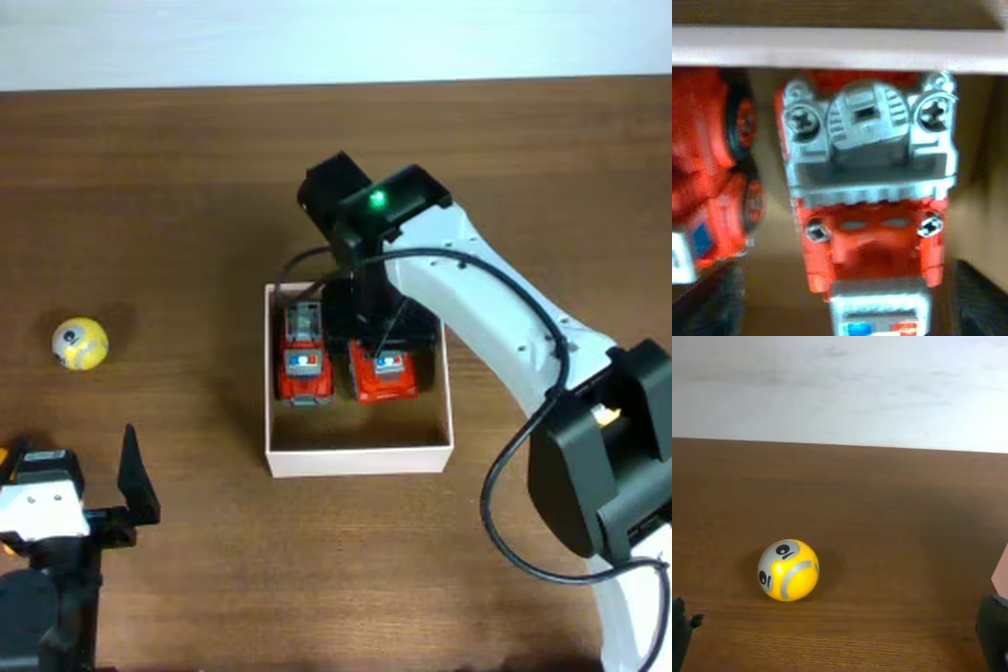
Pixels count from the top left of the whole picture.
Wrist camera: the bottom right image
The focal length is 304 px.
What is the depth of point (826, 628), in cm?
27.5
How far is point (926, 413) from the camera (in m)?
0.577
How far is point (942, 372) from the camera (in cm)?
53.8
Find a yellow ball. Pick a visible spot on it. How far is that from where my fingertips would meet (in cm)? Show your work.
Where the fingertips would meet: pixel (833, 612), depth ≈ 9.5 cm
Yellow ball: pixel (788, 570), depth ≈ 27.3 cm
Forward = object depth − fingertip depth = 27.3 − 9.5 = 17.8 cm
Right of the fingertips ≈ -4.3 cm
Down from the fingertips ≈ 2.6 cm
Straight-line distance = √(forward² + right² + down²) = √(17.8² + (-4.3)² + 2.6²) = 18.5 cm
